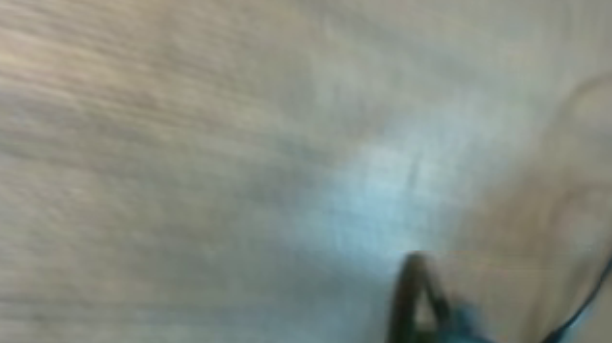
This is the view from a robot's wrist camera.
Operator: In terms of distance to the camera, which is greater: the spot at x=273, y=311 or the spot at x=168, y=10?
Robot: It would be the spot at x=273, y=311.
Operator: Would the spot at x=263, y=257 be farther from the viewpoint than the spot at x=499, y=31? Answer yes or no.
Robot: No.
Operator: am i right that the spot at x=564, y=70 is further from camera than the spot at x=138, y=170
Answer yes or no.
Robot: Yes.
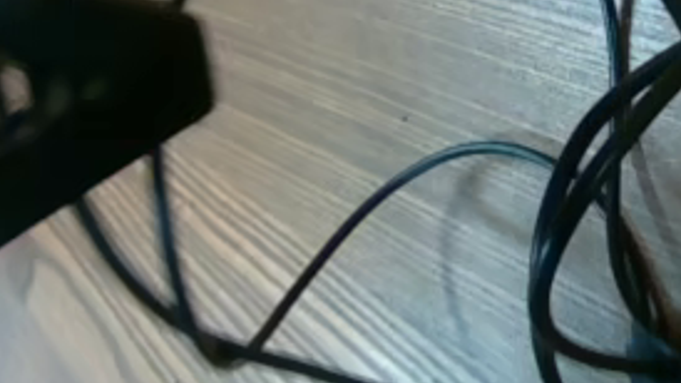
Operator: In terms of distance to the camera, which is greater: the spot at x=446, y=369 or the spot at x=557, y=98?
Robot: It would be the spot at x=446, y=369.
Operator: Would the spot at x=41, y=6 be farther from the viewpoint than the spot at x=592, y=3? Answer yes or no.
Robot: No.
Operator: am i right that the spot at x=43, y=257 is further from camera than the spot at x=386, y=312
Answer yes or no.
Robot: Yes.
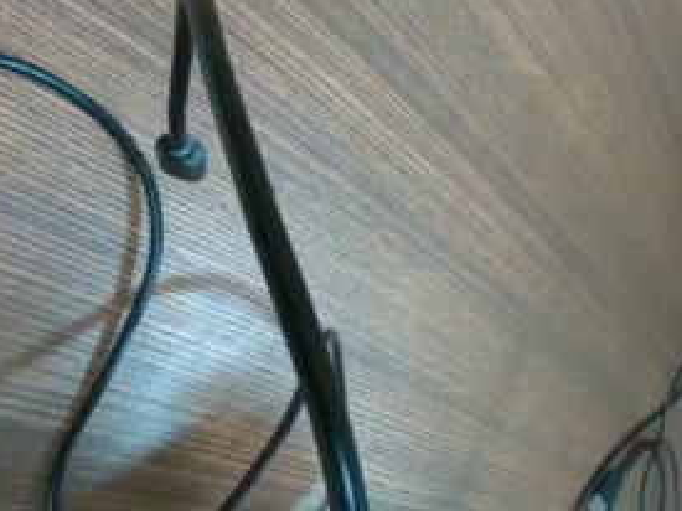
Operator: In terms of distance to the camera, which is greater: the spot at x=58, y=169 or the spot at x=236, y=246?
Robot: It would be the spot at x=236, y=246.
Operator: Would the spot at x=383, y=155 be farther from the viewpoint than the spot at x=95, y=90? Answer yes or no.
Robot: Yes.
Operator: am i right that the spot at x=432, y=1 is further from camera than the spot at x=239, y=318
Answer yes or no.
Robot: Yes.
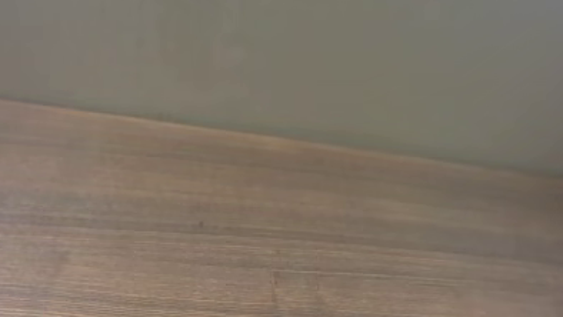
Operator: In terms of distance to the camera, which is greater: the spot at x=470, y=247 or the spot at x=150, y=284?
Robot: It would be the spot at x=470, y=247.
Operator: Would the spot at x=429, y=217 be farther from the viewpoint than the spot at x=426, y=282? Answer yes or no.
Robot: Yes.
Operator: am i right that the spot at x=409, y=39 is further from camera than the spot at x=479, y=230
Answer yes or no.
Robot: Yes.
